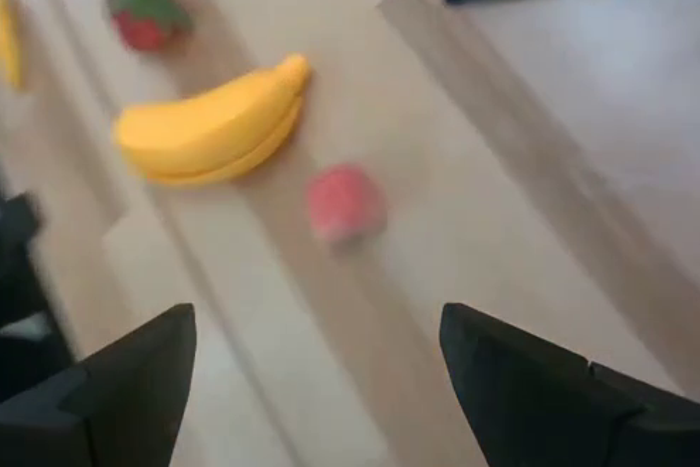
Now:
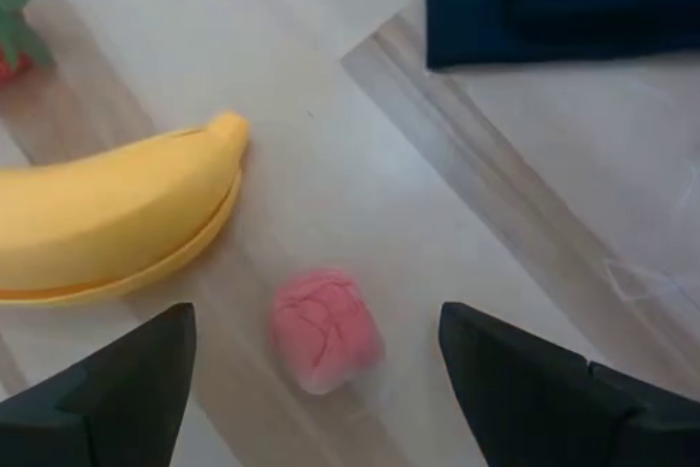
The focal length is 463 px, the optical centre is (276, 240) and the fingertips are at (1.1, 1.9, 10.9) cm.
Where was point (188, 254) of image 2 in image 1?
[261, 152]
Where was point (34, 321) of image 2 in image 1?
[187, 198]
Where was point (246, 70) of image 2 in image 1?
[311, 19]
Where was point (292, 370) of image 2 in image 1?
[315, 222]
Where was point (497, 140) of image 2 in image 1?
[494, 60]
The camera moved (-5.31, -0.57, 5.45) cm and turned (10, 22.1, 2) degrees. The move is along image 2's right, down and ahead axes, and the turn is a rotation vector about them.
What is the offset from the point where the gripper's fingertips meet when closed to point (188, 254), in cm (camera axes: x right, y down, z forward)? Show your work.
Same point in image 1: (261, 152)
Lens distortion: small
Corrected for the turn = (261, 152) rotated by (-10, -22.1, -2) degrees = (70, 234)
Shift in x = 70 - 188 = -118 px
Pixels from centre = 70 - 276 = -206 px
Depth = (focal length * move right - pixels from centre * move ahead) / shift = (463 * (-5.31) - (-206) * 5.45) / (-118) = (-2458.53 - (-1122.7)) / (-118) = -1335.83 / (-118) = 11.3 cm
Right of the camera = (x - centre x) * depth / focal length = (188 - 276) * 11.3 / 463 = -2.1 cm
Down from the camera = (y - centre y) * depth / focal length = (254 - 240) * 11.3 / 463 = 0.3 cm
Offset = (right, down, depth) - fingertips = (-2.1, 0.3, 11.3) - (1.1, 1.9, 10.9) = (-3.2, -1.6, 0.4) cm
Between the fingers? maybe
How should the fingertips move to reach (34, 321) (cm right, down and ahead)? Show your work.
Same point in image 1: (187, 198)
Lens distortion: small
Corrected for the turn = (187, 198) rotated by (-10, -22.1, -2) degrees = (-25, 287)
Shift in x = -25 - 34 = -59 px
Pixels from centre = -25 - 276 = -301 px
Depth = (focal length * move right - pixels from centre * move ahead) / shift = (463 * (-5.31) - (-301) * 5.45) / (-59) = (-2458.53 - (-1640.45)) / (-59) = -818.08 / (-59) = 13.9 cm
Right of the camera = (x - centre x) * depth / focal length = (34 - 276) * 13.9 / 463 = -7.3 cm
Down from the camera = (y - centre y) * depth / focal length = (321 - 240) * 13.9 / 463 = 2.4 cm
Offset = (right, down, depth) - fingertips = (-7.3, 2.4, 13.9) - (1.1, 1.9, 10.9) = (-8.4, 0.5, 3.0) cm
Between the fingers? no
